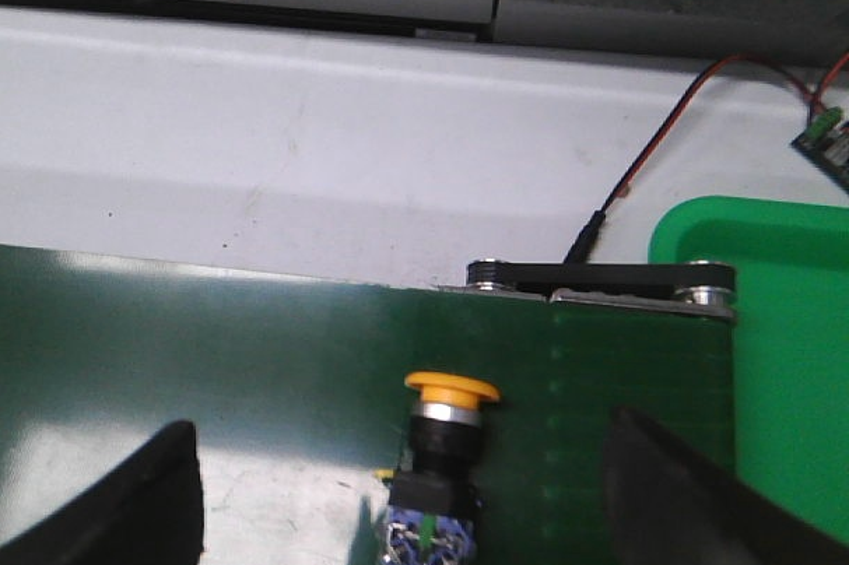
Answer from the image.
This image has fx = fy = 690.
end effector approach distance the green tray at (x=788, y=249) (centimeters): 25
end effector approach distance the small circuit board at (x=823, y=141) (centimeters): 29
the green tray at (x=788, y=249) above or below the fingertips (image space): above
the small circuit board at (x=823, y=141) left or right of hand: right
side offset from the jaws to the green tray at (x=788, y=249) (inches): 8 to the right
